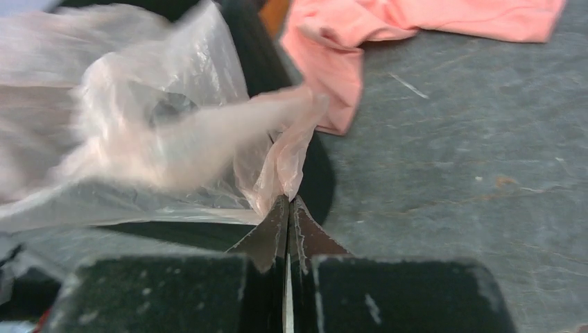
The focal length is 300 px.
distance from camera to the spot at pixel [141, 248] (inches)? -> Depth: 18.5 in.
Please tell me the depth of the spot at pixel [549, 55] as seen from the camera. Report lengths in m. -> Its depth is about 0.340 m.
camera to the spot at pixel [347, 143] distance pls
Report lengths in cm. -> Its depth is about 39.9 cm.
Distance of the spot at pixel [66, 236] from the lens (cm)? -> Depth: 56.0 cm.
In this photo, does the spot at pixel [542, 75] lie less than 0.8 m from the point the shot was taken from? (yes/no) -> Yes.
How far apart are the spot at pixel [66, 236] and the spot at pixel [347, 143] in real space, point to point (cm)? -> 54.9 cm
